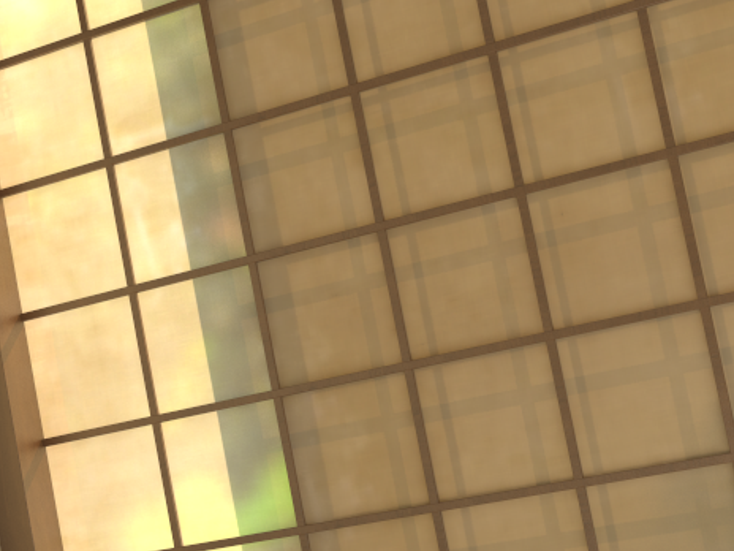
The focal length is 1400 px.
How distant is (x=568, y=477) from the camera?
234 centimetres

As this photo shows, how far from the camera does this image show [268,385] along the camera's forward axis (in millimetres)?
2541

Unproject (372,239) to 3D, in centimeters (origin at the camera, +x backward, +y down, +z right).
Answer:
(-249, -6, 1)

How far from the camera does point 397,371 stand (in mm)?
2449

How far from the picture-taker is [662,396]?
2297 millimetres

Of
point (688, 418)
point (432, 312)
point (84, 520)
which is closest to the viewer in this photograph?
point (688, 418)

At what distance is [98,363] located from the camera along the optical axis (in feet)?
8.75

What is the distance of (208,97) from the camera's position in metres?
2.61

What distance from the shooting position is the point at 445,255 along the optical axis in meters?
2.44

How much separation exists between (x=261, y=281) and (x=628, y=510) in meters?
0.77

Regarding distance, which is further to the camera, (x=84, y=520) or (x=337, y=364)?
(x=84, y=520)

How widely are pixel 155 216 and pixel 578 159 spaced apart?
80 centimetres

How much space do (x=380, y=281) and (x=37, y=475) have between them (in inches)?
30.5

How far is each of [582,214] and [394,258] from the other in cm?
34

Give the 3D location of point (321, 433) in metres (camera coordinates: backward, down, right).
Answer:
(-2.50, 0.28, -0.08)

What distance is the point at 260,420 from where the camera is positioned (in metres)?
2.54

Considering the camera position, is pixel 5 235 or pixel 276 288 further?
pixel 5 235

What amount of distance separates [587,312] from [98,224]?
37.6 inches

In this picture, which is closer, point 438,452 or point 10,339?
point 438,452

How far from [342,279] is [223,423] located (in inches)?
13.8

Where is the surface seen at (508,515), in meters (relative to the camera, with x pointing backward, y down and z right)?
(-2.38, 0.41, 0.24)

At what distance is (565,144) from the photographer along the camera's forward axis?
2.38 m

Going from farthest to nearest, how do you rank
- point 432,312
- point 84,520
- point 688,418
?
1. point 84,520
2. point 432,312
3. point 688,418
